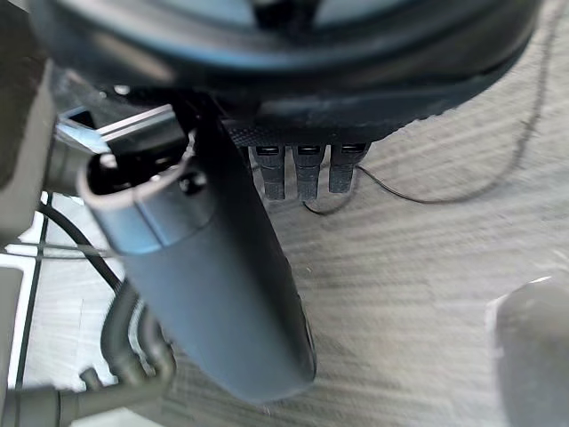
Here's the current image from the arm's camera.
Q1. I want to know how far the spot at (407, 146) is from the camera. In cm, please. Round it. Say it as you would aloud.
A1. Sixty-one centimetres

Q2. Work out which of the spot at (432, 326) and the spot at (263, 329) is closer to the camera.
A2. The spot at (263, 329)

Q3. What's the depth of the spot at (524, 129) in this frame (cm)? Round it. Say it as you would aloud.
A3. Forty-eight centimetres

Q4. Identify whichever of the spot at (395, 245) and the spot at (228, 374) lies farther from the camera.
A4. The spot at (395, 245)

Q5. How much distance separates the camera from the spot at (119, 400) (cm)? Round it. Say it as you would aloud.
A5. Forty-four centimetres

